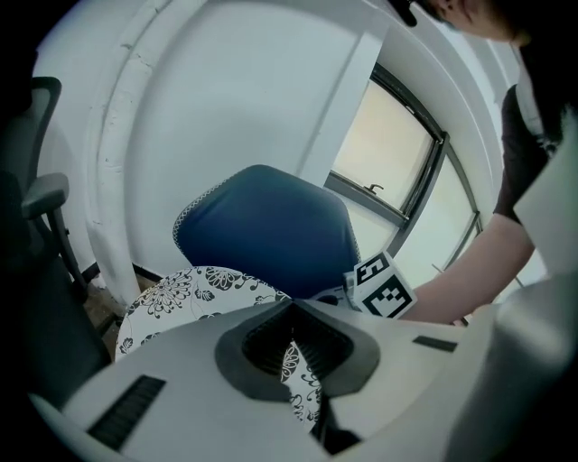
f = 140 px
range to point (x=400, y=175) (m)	0.836
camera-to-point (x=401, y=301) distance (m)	0.127
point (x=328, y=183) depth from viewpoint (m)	0.771
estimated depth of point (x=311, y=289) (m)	0.350
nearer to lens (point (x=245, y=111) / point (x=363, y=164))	point (x=245, y=111)
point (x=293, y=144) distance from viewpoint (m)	0.428
